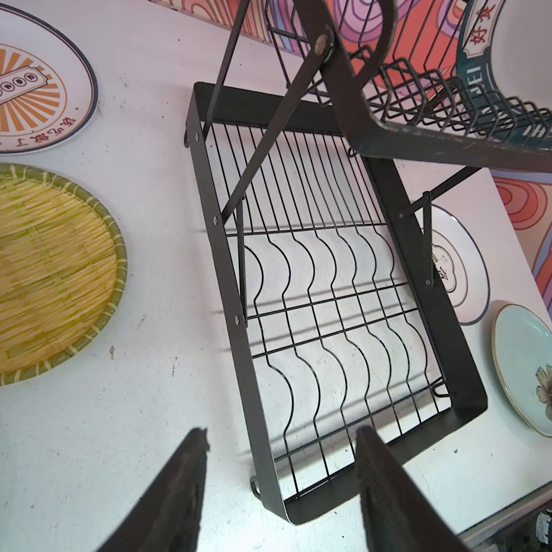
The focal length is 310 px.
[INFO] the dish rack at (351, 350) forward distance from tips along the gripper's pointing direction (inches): 9.4
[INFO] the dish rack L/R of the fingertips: right
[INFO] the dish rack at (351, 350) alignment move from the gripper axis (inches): right: 3.5, down: 6.6
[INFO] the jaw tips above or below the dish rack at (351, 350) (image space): below
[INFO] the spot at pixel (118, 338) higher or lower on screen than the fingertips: higher
